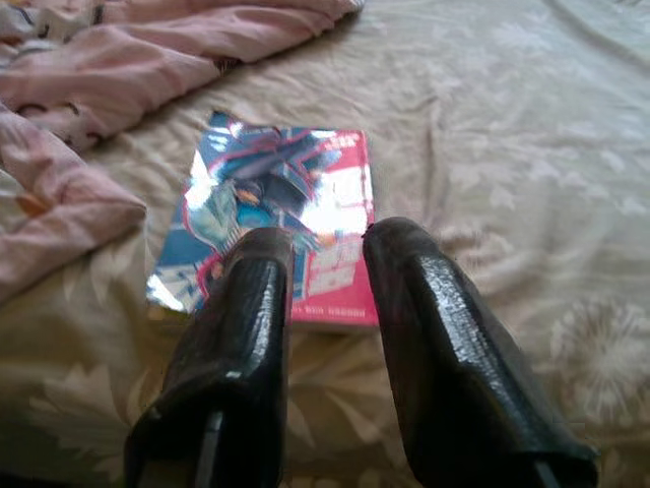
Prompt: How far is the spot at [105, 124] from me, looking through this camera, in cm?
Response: 36.4

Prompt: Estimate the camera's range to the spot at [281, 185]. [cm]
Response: 33.6

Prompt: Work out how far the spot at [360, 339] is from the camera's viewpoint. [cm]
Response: 26.5

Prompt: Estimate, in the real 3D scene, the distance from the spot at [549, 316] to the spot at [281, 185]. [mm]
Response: 221

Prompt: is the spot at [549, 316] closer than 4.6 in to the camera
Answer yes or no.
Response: No

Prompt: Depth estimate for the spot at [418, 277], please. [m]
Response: 0.068

